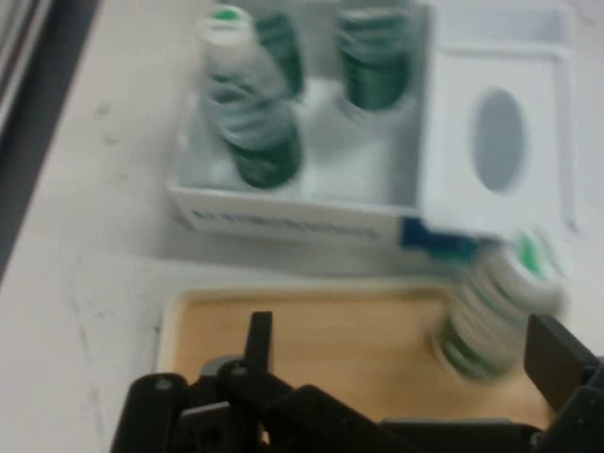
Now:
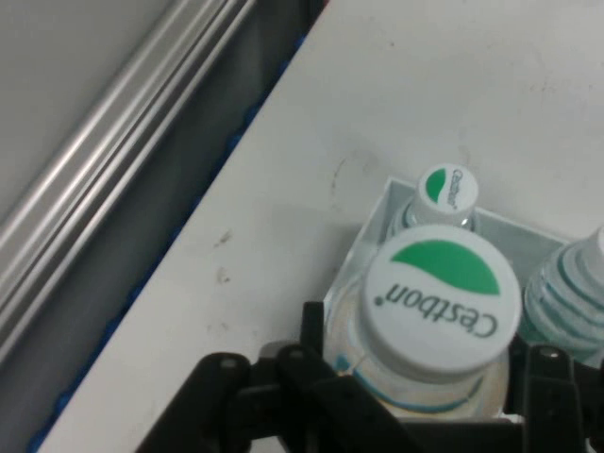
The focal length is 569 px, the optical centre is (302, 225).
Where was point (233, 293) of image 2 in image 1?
[125, 149]
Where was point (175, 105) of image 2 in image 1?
[32, 36]
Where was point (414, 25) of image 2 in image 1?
out of view
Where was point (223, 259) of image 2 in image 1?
[107, 125]
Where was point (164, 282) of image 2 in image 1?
[61, 159]
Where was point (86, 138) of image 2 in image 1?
out of view
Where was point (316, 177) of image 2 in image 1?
[171, 39]
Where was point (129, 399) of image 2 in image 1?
[58, 255]
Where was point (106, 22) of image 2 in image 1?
out of view
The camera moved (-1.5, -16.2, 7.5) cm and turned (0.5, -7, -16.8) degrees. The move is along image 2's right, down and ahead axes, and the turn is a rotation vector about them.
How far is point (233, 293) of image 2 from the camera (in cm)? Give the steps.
Match in image 1: (125, 149)
Lens distortion: small
Without the rotation = (125, 149) rotated by (-0.5, 7, 16.8) degrees = (226, 119)
Shift in y = 119 - 293 = -174 px
Pixels from centre = 119 - 225 = -106 px
Depth = (focal length * move down - pixels from centre * move ahead) / shift = (569 * (-16.2) - (-106) * 7.5) / (-174) = (-9217.8 - (-795)) / (-174) = -8422.8 / (-174) = 48.4 cm
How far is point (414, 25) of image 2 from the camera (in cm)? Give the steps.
Match in image 1: out of view, so can't triangulate
Estimated depth ≈ 59.2 cm
